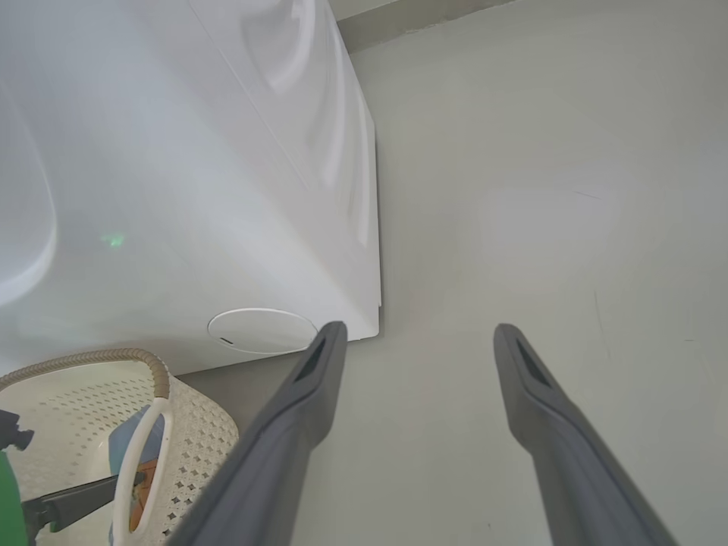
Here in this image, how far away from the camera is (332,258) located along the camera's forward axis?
12.81 inches

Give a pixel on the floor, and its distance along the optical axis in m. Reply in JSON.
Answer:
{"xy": [605, 190], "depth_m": 0.414}

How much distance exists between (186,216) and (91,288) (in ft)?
0.45

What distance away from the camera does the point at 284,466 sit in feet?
0.22

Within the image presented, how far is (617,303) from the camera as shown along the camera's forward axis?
34.2 centimetres

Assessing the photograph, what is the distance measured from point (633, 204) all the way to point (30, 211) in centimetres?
55.8

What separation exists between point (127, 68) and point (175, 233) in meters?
0.12

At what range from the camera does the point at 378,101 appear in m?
0.71

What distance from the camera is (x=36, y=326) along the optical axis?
0.38 meters

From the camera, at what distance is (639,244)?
36.3 cm

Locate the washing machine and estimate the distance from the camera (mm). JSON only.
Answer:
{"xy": [150, 151], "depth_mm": 216}

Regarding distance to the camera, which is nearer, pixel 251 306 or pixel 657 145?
pixel 251 306

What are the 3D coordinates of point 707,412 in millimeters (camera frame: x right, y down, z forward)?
(283, 116, 266)

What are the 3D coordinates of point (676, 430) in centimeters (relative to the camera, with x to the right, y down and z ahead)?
(25.7, 13.1, 26.9)

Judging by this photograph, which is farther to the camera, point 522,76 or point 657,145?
point 522,76

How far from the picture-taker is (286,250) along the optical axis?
28.8 cm

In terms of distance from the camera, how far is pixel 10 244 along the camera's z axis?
310mm

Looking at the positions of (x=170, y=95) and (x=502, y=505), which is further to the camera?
(x=502, y=505)

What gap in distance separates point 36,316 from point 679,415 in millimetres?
575
